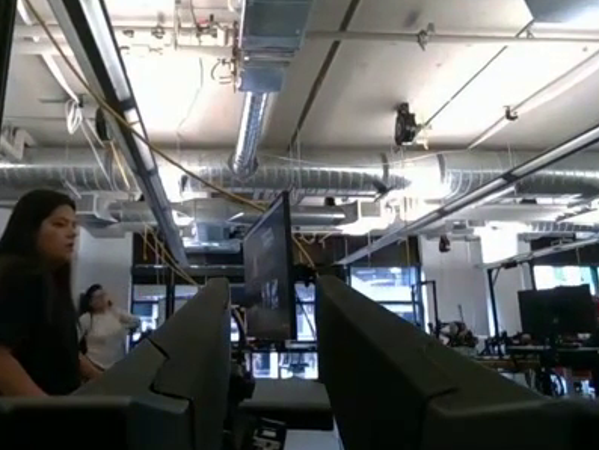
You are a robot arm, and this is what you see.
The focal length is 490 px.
Q: What's the camera depth reading for the surface at (x=536, y=80) (feet)? Tell me briefly.
A: 11.6 ft or so.
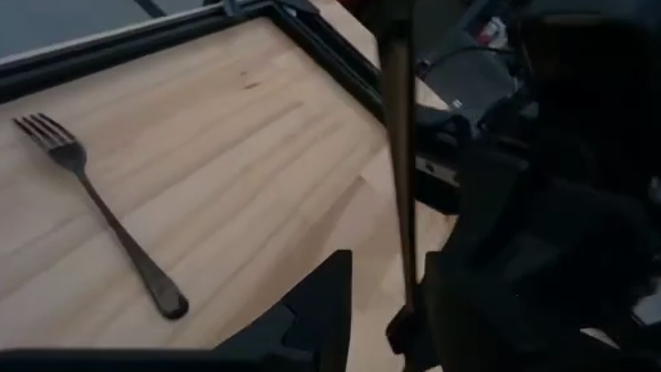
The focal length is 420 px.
Q: What's the camera depth reading for the surface at (x=527, y=175) (feet)? Tell me briefly.
A: 0.5 ft or so.
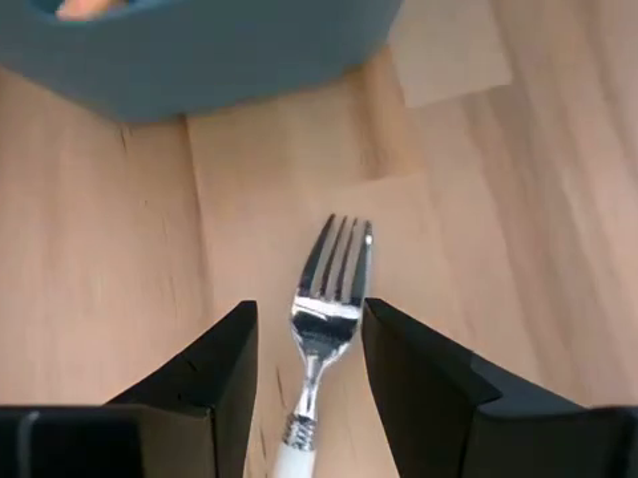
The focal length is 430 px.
Q: What's the camera depth reading for the fork near (x=327, y=295) (feet)? Tell me briefly.
A: 0.5 ft or so.
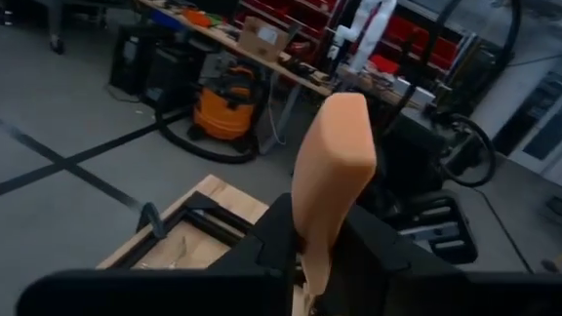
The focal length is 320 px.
Q: What's the camera depth reading for the surface at (x=461, y=46) (feet)? Tell me briefly.
A: 12.5 ft or so.
